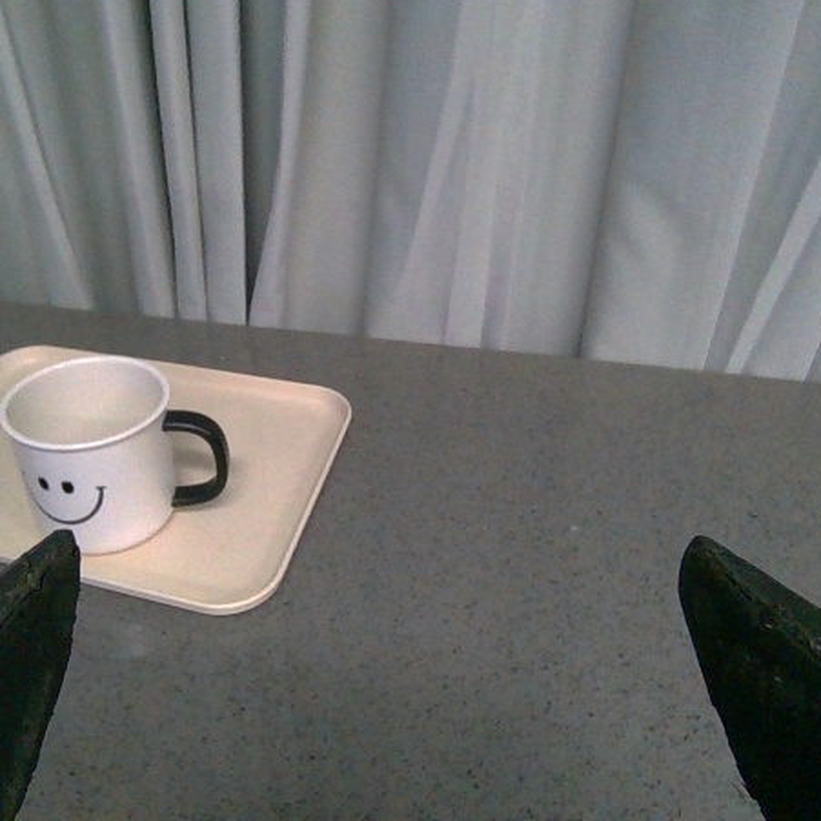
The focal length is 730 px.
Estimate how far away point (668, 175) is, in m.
0.502
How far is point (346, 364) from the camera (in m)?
0.620
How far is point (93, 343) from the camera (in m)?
0.656
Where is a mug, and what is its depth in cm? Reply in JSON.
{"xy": [88, 421], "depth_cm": 46.3}
